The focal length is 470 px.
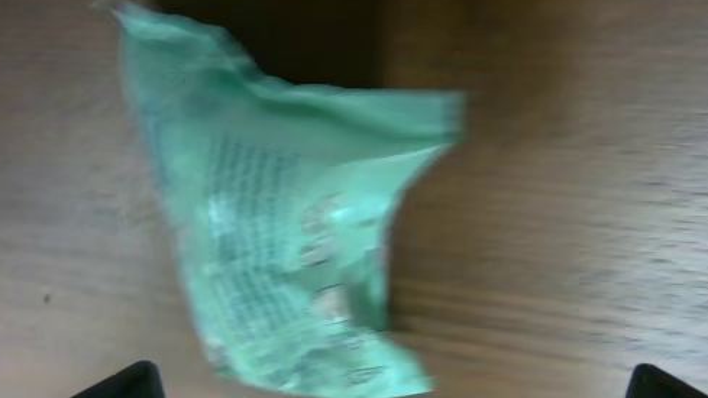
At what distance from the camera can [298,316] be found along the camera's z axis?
0.395 ft

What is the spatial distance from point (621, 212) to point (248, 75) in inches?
3.81

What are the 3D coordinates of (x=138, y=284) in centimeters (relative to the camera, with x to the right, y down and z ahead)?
(-8.4, 3.4, 19.0)

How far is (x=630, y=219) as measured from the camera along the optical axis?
11.6 cm

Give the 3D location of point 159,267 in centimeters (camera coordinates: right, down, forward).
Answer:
(-7.2, 2.6, 18.0)

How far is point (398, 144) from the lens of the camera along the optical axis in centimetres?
9.7

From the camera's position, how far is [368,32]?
10.8cm

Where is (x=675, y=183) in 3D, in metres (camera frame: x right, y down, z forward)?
(0.078, -0.004, 0.107)

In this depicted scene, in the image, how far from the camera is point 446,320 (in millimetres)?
156

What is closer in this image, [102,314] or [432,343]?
[432,343]

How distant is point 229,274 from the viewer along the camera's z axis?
0.377ft

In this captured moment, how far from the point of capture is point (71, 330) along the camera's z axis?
226mm

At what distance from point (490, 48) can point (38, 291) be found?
214 millimetres

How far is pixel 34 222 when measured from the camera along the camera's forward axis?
184 millimetres

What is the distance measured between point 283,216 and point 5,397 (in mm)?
300

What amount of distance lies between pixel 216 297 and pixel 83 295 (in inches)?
4.68

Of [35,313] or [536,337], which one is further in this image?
[35,313]

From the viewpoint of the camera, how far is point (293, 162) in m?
0.099

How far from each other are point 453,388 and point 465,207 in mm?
86

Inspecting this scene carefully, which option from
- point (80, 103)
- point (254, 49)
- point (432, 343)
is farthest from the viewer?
point (432, 343)

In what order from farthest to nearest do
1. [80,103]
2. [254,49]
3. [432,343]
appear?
[432,343] → [80,103] → [254,49]

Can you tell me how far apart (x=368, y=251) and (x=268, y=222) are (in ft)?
0.083
